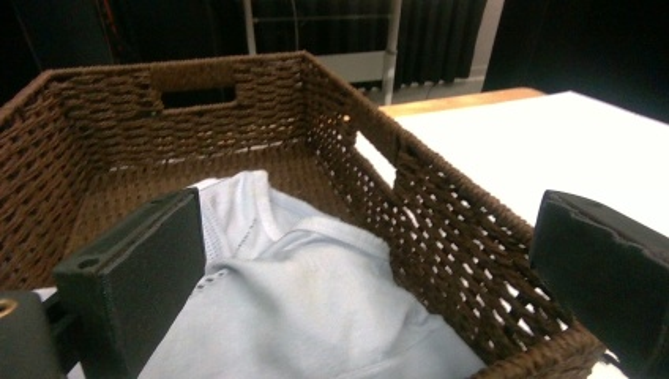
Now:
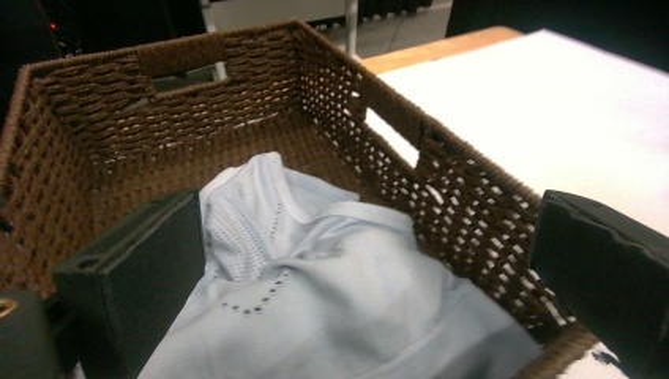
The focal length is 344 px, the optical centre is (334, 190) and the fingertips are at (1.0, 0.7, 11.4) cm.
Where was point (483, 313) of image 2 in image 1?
[450, 355]
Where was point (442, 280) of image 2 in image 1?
[408, 311]
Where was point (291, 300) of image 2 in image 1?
[218, 301]
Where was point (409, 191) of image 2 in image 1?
[390, 217]
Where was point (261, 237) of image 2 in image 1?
[220, 244]
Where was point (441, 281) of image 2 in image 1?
[405, 311]
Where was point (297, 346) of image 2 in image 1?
[213, 353]
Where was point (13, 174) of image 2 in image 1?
out of view
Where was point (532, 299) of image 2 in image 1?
[503, 337]
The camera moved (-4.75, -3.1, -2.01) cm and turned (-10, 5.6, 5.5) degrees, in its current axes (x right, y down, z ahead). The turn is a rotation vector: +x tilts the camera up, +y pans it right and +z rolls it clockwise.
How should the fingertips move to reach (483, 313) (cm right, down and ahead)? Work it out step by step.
Match in image 1: (450, 355)
Lens distortion: small
Without the rotation = (450, 355) rotated by (10, -5.6, -5.5) degrees = (419, 274)
Disparity in x = 419 - 483 = -64 px
Pixels from centre = 419 - 334 = 85 px
Depth = (focal length × move right - pixels from centre × move ahead) / disparity = (344 × (-4.75) - 85 × (-2.01)) / (-64) = (-1634 - (-170.85)) / (-64) = -1463.15 / (-64) = 22.9 cm
Right of the camera = (x - centre x) × depth / focal length = (483 - 334) × 22.9 / 344 = 9.9 cm
Down from the camera = (y - centre y) × depth / focal length = (313 - 190) × 22.9 / 344 = 8.2 cm
From the fingertips = (right, down, depth) - fingertips = (9.9, 8.2, 22.9) - (1.0, 0.7, 11.4) = (8.9, 7.5, 11.5) cm
Between the fingers? no
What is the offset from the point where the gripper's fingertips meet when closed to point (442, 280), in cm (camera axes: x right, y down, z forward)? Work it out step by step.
Match in image 1: (408, 311)
Lens distortion: small
Without the rotation = (408, 311) rotated by (10, -5.6, -5.5) degrees = (379, 240)
Disparity in x = 379 - 442 = -63 px
Pixels from centre = 379 - 334 = 45 px
Depth = (focal length × move right - pixels from centre × move ahead) / disparity = (344 × (-4.75) - 45 × (-2.01)) / (-63) = (-1634 - (-90.45)) / (-63) = -1543.55 / (-63) = 24.5 cm
Right of the camera = (x - centre x) × depth / focal length = (442 - 334) × 24.5 / 344 = 7.7 cm
Down from the camera = (y - centre y) × depth / focal length = (280 - 190) × 24.5 / 344 = 6.4 cm
From the fingertips = (right, down, depth) - fingertips = (7.7, 6.4, 24.5) - (1.0, 0.7, 11.4) = (6.7, 5.7, 13.1) cm
Between the fingers? no
